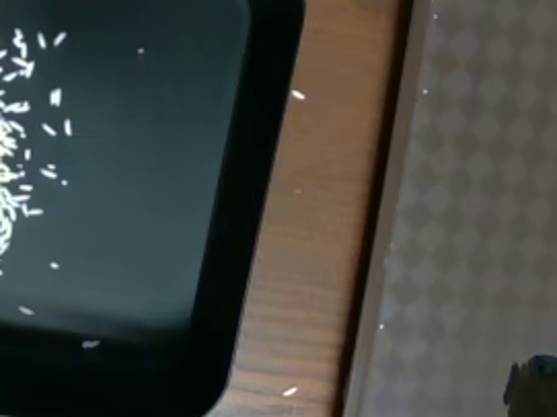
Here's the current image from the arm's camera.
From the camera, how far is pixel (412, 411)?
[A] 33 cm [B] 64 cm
A
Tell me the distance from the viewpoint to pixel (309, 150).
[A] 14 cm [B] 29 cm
B
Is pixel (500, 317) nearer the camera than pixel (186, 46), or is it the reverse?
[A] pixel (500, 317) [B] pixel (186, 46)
B
